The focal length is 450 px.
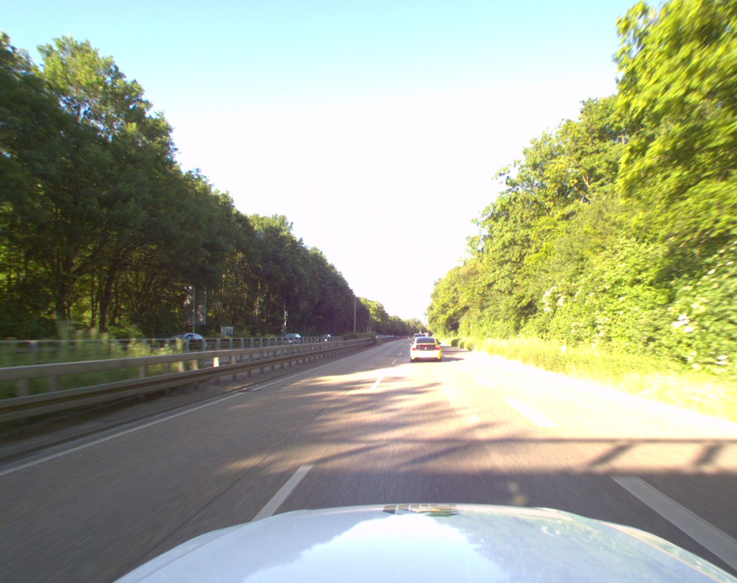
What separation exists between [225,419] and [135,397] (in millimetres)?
2837

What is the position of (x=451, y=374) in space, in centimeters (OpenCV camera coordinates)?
(328, 319, 1696)

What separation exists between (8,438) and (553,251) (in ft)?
100

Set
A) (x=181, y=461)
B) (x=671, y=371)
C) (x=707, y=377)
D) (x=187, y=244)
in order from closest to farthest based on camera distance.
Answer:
(x=181, y=461)
(x=707, y=377)
(x=671, y=371)
(x=187, y=244)

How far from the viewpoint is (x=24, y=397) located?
6.93m

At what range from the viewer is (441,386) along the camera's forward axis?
1291 centimetres

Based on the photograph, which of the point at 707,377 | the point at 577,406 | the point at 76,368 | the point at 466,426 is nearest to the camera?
the point at 466,426

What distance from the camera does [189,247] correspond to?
37437 millimetres

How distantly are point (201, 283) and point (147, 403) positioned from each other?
102 ft

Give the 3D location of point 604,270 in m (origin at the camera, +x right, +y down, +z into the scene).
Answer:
(9.87, -0.85, 17.96)

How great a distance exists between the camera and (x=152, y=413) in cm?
941

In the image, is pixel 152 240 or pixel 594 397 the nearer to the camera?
pixel 594 397

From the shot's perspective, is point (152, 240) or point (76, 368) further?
point (152, 240)

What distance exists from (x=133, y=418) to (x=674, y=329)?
1360 centimetres

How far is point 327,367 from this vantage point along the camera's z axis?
2258cm

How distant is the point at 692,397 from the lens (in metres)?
8.56

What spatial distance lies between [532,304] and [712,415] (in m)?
28.4

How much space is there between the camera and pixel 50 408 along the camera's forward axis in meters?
7.30

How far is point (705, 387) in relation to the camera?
8449 mm

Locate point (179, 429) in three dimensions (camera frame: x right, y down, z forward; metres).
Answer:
(-3.20, 2.36, 7.93)

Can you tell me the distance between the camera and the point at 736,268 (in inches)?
385

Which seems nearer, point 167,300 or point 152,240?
point 152,240

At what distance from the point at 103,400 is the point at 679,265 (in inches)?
622
